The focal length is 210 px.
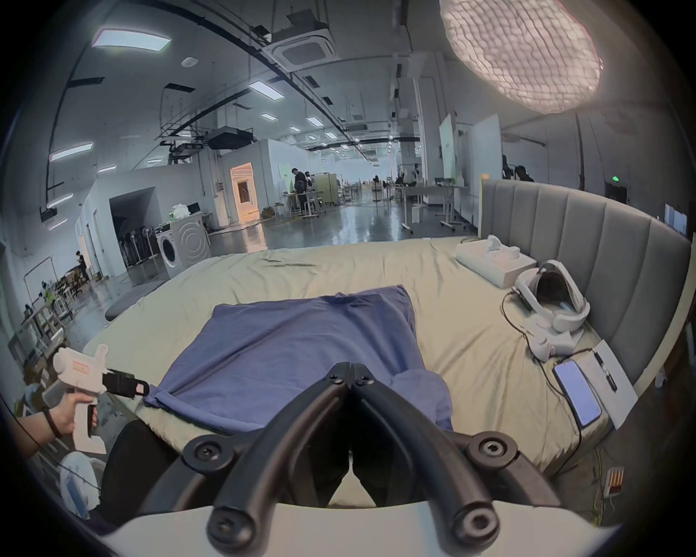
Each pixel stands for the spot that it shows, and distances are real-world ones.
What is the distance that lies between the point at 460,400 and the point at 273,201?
7458 millimetres

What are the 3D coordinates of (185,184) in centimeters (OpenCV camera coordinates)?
(-581.2, -335.4, 536.1)

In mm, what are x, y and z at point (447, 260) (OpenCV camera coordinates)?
(416, -78, 802)

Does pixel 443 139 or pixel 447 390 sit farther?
pixel 443 139

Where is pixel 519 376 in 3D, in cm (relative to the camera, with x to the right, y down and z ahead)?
(33.2, 19.1, 28.0)

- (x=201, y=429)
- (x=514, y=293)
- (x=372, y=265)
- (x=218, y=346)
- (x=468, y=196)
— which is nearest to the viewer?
(x=201, y=429)

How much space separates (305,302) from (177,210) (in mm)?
2833

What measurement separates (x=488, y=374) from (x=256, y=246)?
387.0 cm

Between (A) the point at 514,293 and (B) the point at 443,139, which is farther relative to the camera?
(B) the point at 443,139

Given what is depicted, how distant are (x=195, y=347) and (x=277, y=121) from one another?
8176 mm

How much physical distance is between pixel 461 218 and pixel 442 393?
4.33 metres

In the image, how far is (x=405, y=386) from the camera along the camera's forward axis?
29.4 cm

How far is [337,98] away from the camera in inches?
222.57

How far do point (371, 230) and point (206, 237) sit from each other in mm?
2685

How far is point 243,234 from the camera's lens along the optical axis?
16.042 feet

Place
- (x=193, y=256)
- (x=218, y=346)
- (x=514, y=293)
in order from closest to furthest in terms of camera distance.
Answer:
(x=218, y=346), (x=514, y=293), (x=193, y=256)

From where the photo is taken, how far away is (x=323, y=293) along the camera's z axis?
2.174 feet

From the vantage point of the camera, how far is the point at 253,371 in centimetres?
38.5

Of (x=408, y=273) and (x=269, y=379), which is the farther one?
(x=408, y=273)

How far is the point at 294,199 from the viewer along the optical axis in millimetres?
6350

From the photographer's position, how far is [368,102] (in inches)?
220.50

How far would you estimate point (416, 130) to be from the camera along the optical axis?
575.7cm

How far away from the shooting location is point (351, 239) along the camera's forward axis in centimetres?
310.9
